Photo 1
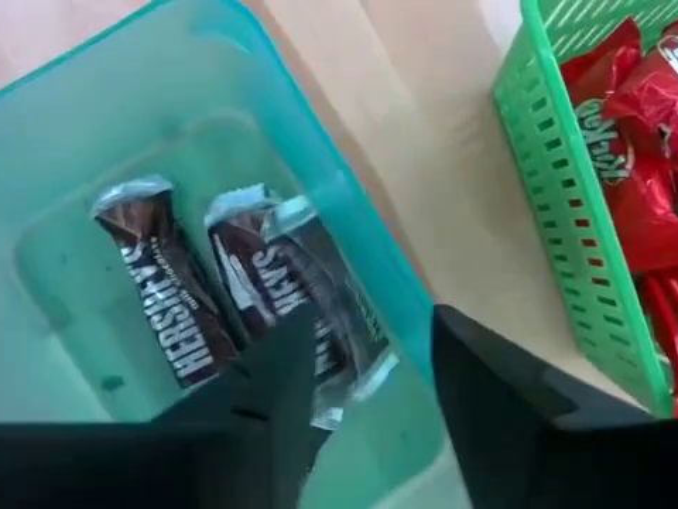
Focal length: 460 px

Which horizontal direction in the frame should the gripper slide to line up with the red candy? right
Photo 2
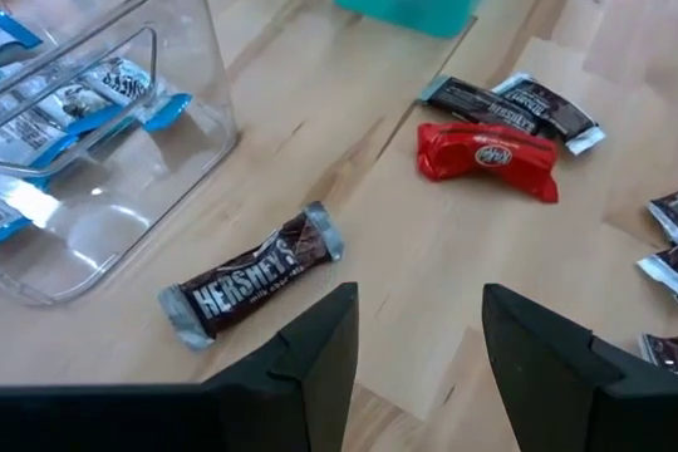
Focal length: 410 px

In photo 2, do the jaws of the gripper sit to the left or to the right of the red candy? left
